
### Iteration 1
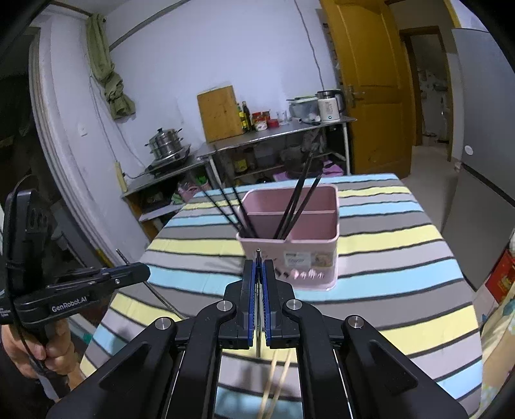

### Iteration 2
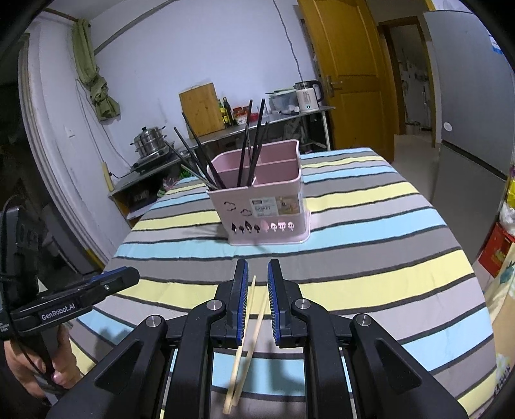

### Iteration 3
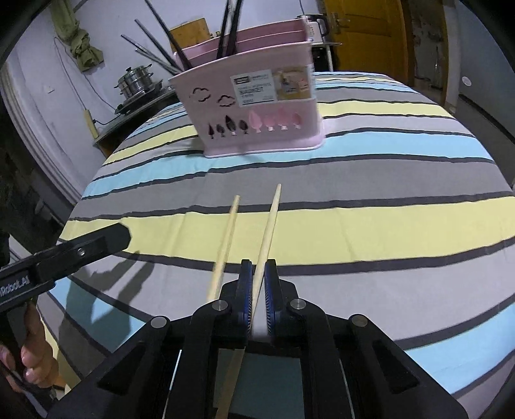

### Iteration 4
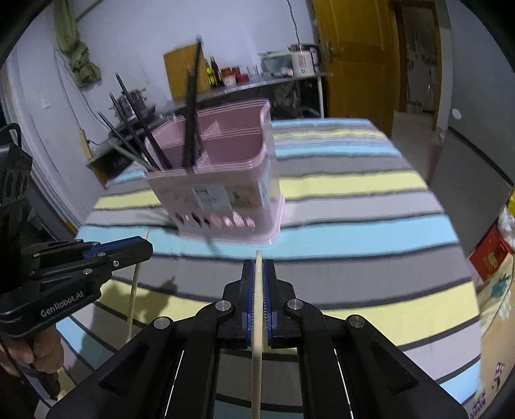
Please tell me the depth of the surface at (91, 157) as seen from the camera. approximately 3.3 feet
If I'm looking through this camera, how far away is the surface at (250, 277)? approximately 0.3 feet
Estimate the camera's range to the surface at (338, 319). approximately 0.2 feet
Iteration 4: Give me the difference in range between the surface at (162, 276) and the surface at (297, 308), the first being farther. approximately 0.5 feet
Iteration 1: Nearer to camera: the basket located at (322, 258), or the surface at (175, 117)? the basket located at (322, 258)
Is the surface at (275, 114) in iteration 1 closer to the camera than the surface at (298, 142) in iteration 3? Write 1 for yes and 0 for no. 0
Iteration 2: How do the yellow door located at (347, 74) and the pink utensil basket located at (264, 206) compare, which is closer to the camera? the pink utensil basket
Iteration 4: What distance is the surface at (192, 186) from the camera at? approximately 0.6 feet
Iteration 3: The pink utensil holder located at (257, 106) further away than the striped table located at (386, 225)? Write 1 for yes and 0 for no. 1
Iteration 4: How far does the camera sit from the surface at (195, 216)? approximately 0.8 feet
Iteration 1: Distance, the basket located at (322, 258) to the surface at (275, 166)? approximately 4.8 feet
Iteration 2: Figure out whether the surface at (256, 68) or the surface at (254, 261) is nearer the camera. the surface at (254, 261)
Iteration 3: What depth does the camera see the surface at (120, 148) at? approximately 1.3 feet
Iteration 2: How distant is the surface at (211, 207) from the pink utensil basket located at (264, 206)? approximately 0.7 feet
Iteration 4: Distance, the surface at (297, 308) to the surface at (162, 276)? approximately 0.7 feet
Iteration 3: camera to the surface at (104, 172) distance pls approximately 1.1 feet
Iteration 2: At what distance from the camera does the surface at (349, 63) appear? approximately 3.8 feet
